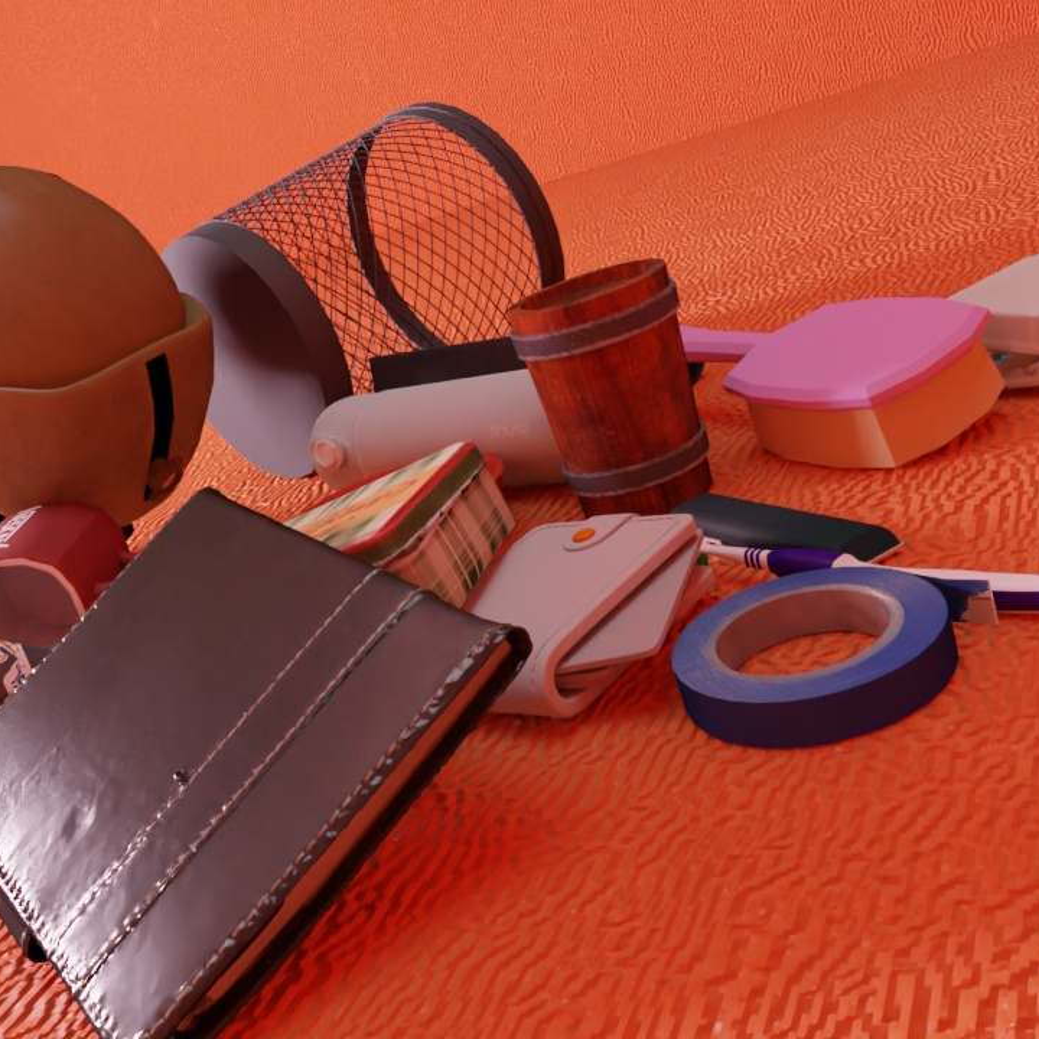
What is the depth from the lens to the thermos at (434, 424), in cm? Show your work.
Opposite edges: (311, 460), (549, 424)
Real span parallel to the image plane ≈ 14.1 cm
Span in the image = √((549 − 311)² + (460 − 424)²) = 241 px
Focal length ≈ 1320 px
Distance = focal length × real span / span in the image = 1320 × 14.1 / 241 = 77.2 cm
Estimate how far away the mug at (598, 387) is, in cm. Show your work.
Opposite edges: (581, 275), (654, 514)
Real span parallel to the image plane ≈ 12.5 cm
Span in the image = √((654 − 581)² + (514 − 275)²) = 250 px
Distance = focal length × real span / span in the image = 1320 × 12.5 / 250 = 66.0 cm
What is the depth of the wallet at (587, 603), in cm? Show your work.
Opposite edges: (472, 593), (702, 593)
Real span parallel to the image plane ≈ 8.8 cm
Span in the image = 702 − 472 = 230 px
Distance = focal length × real span / span in the image = 1320 × 8.8 / 230 = 50.5 cm
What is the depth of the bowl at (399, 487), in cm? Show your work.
Opposite edges: (304, 521), (481, 451)
Real span parallel to the image plane ≈ 10.0 cm
Span in the image = √((481 − 304)² + (521 − 451)²) = 190 px
Distance = focal length × real span / span in the image = 1320 × 10.0 / 190 = 69.5 cm
